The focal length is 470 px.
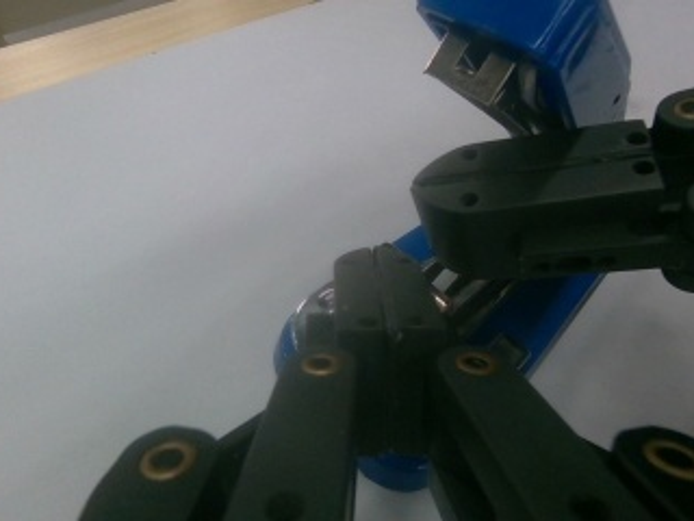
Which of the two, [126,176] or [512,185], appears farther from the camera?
[126,176]

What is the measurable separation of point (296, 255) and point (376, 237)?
0.100ft

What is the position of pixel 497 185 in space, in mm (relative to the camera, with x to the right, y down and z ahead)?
(27, -13, 86)

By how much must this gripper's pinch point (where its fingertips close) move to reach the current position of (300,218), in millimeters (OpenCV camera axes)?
(-22, -23, 60)

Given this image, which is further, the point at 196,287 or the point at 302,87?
the point at 302,87

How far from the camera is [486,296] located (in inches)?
4.60

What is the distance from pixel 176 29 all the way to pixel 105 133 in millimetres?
148

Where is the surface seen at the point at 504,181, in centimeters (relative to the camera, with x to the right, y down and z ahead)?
(2.8, -1.4, 8.6)

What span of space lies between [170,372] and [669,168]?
0.415ft

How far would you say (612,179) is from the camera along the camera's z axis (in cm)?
7.9

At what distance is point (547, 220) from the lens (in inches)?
3.26

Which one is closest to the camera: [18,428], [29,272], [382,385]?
[382,385]

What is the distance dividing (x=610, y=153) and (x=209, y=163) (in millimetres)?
149

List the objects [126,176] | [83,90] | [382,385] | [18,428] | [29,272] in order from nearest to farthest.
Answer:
[382,385] < [18,428] < [29,272] < [126,176] < [83,90]

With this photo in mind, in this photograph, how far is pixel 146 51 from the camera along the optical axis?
0.936 feet

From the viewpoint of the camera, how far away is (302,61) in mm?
246

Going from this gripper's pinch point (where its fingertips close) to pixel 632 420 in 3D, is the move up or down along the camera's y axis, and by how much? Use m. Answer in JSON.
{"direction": "down", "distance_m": 0.037}

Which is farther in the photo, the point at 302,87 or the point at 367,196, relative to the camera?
the point at 302,87

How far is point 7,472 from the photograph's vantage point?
111 mm

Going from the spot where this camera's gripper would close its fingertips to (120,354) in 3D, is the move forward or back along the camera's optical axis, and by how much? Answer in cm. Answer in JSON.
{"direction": "forward", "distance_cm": 1.9}

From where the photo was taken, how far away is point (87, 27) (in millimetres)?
300

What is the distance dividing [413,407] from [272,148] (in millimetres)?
153

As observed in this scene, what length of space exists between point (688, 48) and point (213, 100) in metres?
0.277

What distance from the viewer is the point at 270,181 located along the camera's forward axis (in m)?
0.186

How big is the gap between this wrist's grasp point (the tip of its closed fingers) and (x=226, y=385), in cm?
5.0

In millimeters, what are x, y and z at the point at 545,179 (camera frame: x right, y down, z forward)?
(34, -14, 83)

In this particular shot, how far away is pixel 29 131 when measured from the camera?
0.194 m
